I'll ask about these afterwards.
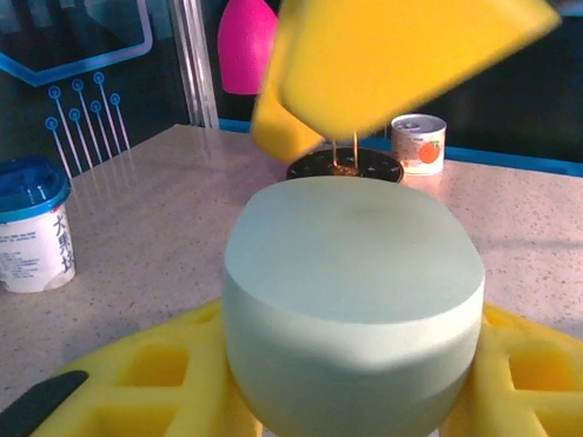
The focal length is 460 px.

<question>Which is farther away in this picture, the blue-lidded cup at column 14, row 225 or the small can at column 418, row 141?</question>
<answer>The small can</answer>
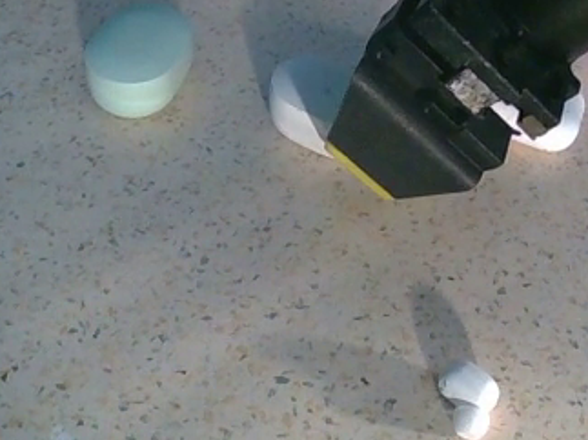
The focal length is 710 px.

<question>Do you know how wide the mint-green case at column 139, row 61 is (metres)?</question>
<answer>Approx. 0.045 metres</answer>
